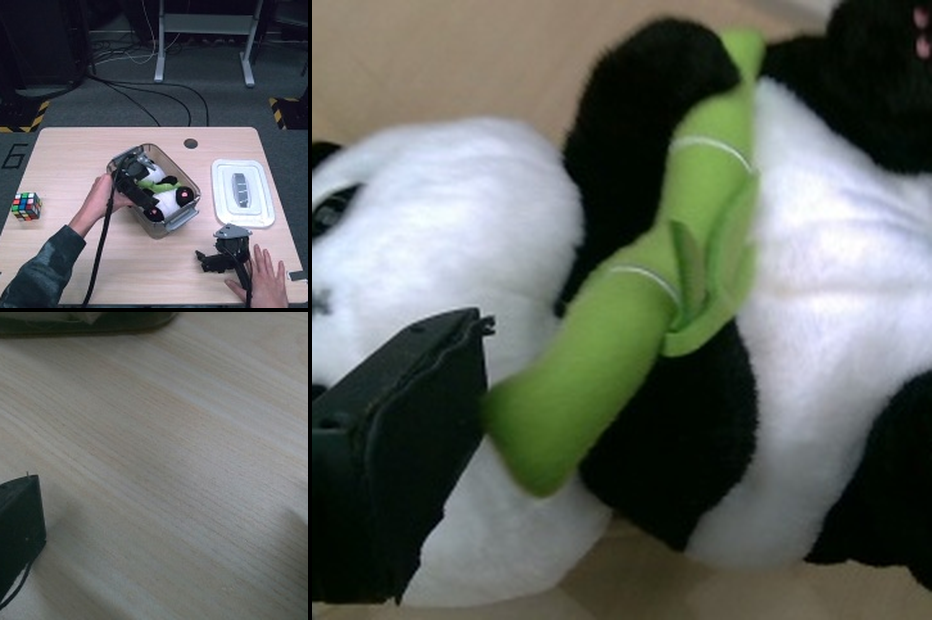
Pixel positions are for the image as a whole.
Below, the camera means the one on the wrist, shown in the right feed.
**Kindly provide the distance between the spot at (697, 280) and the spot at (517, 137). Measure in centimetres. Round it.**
7

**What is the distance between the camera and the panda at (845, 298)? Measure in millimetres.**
120

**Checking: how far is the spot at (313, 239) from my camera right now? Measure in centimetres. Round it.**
13

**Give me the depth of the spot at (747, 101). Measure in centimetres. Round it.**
13

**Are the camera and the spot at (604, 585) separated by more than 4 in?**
Yes

